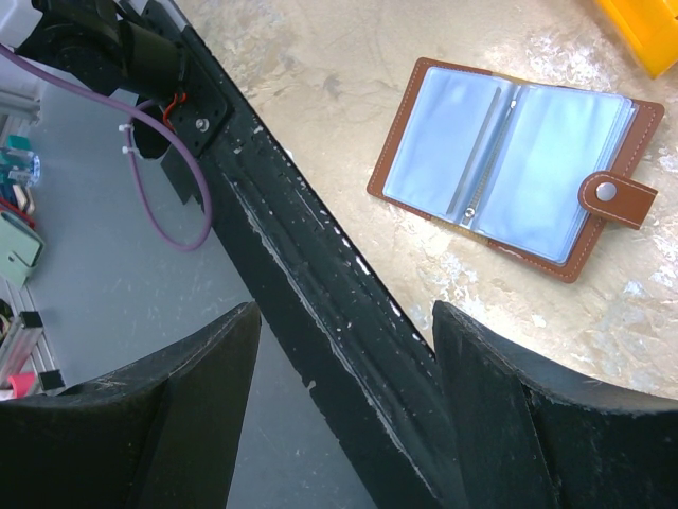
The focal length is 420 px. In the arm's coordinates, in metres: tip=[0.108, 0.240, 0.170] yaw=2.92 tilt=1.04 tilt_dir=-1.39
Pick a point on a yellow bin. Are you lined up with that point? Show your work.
Yellow bin: at (646, 21)
Where the gripper would land if lowered straight down: (475, 295)
Gap right in the image ≈ 0.096 m
Gap up in the image ≈ 0.132 m
Image right, in the arm's axes = (cos(yaw), sin(yaw)) = (cos(2.92), sin(2.92)) = (-0.976, 0.220)
Image up, in the arm's axes = (-sin(yaw), cos(yaw)) = (-0.220, -0.976)
Move = gap right × image right + gap up × image up = 0.096 × (-0.976, 0.220) + 0.132 × (-0.220, -0.976) = (-0.123, -0.108) m
Goal = tip + move = (0.108, 0.240) + (-0.123, -0.108) = (-0.015, 0.132) m
Length of the move = √((-0.123)² + (-0.108)²) = 0.164 m
Lined up (within 0.02 m)? 0.164 ≥ 0.02, so no
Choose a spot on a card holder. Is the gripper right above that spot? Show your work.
Card holder: at (510, 153)
Where the gripper would land if lowered straight down: (475, 295)
Gap right in the image ≈ 0.028 m
Gap up in the image ≈ 0.087 m
Image right, in the arm's axes = (cos(yaw), sin(yaw)) = (cos(2.92), sin(2.92)) = (-0.976, 0.220)
Image up, in the arm's axes = (-sin(yaw), cos(yaw)) = (-0.220, -0.976)
Move = gap right × image right + gap up × image up = 0.028 × (-0.976, 0.220) + 0.087 × (-0.220, -0.976) = (-0.046, -0.079) m
Goal = tip + move = (0.108, 0.240) + (-0.046, -0.079) = (0.062, 0.161) m
Length of the move = √((-0.046)² + (-0.079)²) = 0.091 m
Lined up (within 0.02 m)? 0.091 ≥ 0.02, so no
